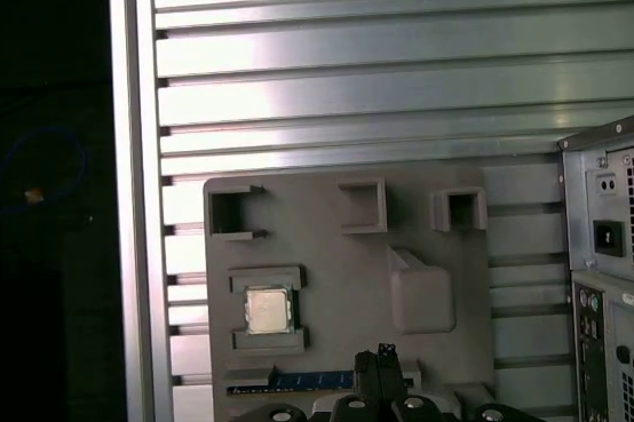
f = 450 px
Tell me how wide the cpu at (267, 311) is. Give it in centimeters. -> 3.4 centimeters
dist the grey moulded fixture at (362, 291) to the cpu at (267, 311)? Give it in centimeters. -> 7.4 centimeters
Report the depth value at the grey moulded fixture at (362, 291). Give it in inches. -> 13.8 inches
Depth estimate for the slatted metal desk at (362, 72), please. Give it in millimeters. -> 364 millimeters
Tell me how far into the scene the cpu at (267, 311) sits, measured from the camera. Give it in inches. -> 13.3 inches
